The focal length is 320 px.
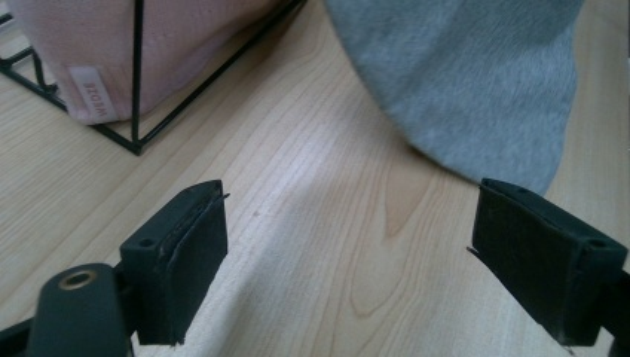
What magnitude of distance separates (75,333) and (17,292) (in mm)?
122

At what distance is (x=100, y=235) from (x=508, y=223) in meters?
0.163

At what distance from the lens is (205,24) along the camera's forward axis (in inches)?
6.65

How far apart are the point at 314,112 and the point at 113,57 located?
0.348ft

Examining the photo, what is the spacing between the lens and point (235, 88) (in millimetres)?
199

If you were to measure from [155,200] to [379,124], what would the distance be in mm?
134

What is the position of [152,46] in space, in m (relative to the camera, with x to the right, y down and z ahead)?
(-0.076, -0.061, 0.149)

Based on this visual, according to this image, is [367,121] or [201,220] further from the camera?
[367,121]

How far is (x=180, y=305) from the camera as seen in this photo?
0.232 ft

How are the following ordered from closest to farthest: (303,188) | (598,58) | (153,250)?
(153,250) < (303,188) < (598,58)

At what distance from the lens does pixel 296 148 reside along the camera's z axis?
18.5 cm

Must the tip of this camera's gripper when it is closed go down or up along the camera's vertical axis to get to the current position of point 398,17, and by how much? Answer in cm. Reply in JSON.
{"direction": "up", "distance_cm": 7.7}

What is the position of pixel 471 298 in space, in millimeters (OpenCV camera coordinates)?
(76, 58, 157)

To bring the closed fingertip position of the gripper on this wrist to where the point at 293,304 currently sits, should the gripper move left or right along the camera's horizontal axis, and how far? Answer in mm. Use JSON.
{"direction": "left", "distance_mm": 19}

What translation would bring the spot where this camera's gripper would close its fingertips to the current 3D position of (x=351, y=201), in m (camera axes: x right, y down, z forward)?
(0.010, 0.005, 0.059)

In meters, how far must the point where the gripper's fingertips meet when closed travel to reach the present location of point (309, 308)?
0.061

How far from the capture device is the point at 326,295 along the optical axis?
0.487ft

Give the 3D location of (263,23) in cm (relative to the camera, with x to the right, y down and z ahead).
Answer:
(-3.7, -11.2, 23.1)

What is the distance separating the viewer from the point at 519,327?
0.153 meters

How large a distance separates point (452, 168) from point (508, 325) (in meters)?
0.085

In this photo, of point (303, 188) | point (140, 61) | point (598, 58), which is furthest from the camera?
point (598, 58)

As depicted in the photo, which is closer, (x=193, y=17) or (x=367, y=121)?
(x=193, y=17)

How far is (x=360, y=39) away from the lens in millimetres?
140

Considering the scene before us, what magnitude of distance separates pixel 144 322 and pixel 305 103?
157 mm

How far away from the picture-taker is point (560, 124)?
0.682 feet

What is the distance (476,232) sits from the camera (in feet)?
0.321

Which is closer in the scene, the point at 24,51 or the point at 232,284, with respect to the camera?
the point at 232,284
